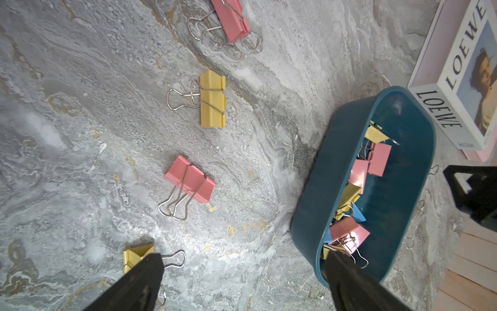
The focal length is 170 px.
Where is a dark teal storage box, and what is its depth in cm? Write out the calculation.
Pixel: (387, 201)
Edge pixels: (313, 167), (415, 206)
Size in pixels = √((415 − 313)² + (206 − 167)²) = 109 px
Actual size ≈ 16.4 cm
Distance from the camera = focal length × actual size ÷ size in pixels = 170 × 16.4 ÷ 109 = 25.6 cm
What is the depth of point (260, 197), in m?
0.23
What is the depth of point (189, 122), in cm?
18.4
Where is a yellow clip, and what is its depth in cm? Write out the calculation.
Pixel: (213, 81)
Edge pixels: (200, 79), (225, 79)
Size in pixels = 225 − 200 = 25 px
Actual size ≈ 2.6 cm
Distance from the camera = focal length × actual size ÷ size in pixels = 170 × 2.6 ÷ 25 = 17.7 cm
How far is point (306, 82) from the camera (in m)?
0.23
